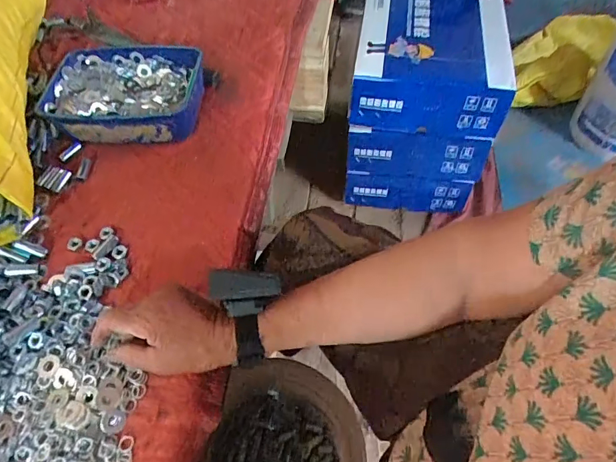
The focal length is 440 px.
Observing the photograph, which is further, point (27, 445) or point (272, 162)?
point (272, 162)

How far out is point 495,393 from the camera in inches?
14.01

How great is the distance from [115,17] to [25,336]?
67.5cm

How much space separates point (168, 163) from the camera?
56.6cm

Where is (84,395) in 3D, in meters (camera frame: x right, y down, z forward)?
(-0.208, 0.153, 0.408)

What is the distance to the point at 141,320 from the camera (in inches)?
15.54

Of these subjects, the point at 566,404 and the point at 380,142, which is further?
the point at 380,142

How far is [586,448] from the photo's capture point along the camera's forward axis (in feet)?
0.90

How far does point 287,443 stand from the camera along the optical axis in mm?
733

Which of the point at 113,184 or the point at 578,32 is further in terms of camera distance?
the point at 578,32

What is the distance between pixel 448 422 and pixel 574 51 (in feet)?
3.84

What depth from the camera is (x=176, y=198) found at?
1.758ft

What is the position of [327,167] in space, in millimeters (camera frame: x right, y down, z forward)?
(44, -149, 1029)

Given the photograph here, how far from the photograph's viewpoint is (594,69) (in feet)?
3.95

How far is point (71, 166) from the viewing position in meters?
0.57

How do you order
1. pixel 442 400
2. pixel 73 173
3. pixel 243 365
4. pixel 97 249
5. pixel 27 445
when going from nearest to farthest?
pixel 27 445 < pixel 442 400 < pixel 97 249 < pixel 73 173 < pixel 243 365

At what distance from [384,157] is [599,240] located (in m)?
0.68

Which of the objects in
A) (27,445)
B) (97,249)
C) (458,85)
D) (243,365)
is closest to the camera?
(27,445)

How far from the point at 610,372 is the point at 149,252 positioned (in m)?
0.43

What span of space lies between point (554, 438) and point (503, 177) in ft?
3.20

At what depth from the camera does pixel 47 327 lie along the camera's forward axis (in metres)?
0.44

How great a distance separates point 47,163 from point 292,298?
0.39 metres

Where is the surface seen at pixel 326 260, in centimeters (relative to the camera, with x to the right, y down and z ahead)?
(1.9, 3.1, 48.2)
